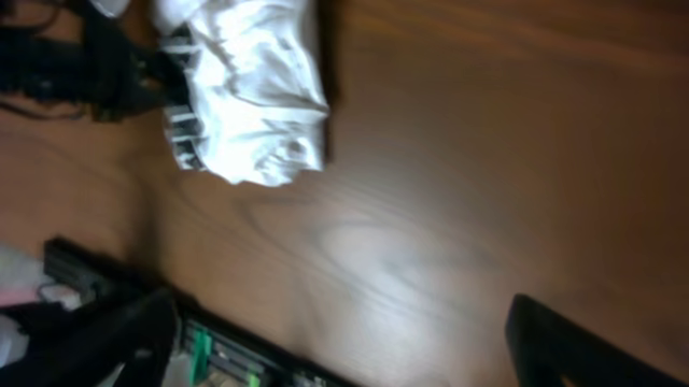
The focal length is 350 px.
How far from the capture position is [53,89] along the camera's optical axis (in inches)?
12.30

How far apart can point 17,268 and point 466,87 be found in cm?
80.5

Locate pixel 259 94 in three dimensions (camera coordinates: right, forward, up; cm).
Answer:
(-8.0, 34.4, 9.7)

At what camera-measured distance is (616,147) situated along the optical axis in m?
0.280

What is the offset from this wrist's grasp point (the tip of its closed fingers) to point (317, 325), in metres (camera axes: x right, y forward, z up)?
(-0.029, 0.318, -0.123)

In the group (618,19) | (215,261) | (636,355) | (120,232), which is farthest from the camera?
(120,232)

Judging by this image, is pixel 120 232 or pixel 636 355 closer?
pixel 636 355

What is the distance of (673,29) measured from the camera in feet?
0.841

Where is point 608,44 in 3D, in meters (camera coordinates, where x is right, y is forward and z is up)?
(0.209, 0.271, 0.116)

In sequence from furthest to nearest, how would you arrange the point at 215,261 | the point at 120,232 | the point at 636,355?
the point at 120,232 > the point at 215,261 > the point at 636,355

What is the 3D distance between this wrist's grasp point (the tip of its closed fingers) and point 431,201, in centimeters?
26.2

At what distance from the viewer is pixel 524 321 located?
86 millimetres

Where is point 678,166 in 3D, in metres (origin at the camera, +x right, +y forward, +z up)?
(0.260, 0.267, 0.020)

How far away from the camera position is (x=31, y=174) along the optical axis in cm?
56.8

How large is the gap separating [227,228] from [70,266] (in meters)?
0.303

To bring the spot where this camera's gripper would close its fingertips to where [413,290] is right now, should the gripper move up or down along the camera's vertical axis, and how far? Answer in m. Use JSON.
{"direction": "down", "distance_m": 0.068}

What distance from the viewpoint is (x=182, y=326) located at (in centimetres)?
46.9

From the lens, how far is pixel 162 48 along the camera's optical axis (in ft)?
1.279

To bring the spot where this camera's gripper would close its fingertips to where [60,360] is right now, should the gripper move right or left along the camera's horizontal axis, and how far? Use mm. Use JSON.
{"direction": "left", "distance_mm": 47}

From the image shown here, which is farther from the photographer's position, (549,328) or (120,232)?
(120,232)

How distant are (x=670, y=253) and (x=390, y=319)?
0.250 m

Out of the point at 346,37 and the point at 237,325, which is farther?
the point at 237,325

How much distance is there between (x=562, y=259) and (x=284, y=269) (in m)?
0.287

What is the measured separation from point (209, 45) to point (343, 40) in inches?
5.43

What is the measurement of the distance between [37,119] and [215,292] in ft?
1.317

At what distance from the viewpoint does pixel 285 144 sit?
1.157ft

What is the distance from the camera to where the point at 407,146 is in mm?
340
